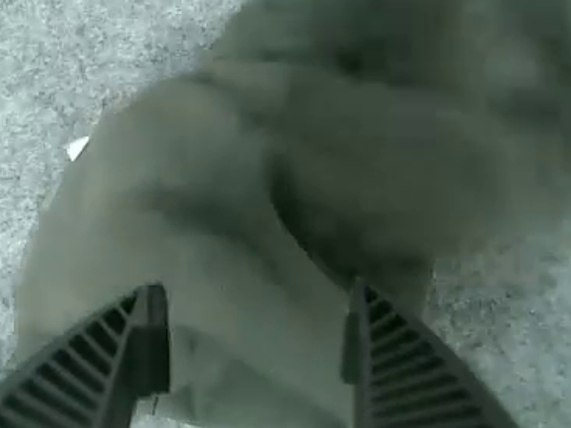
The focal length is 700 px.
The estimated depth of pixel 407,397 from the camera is 0.10 m.
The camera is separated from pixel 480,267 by 0.26 m.
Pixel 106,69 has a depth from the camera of 0.28 m.
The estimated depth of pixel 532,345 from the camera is 0.25 m.
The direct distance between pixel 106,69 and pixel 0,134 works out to 0.05 m.
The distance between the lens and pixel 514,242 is 0.26 m.
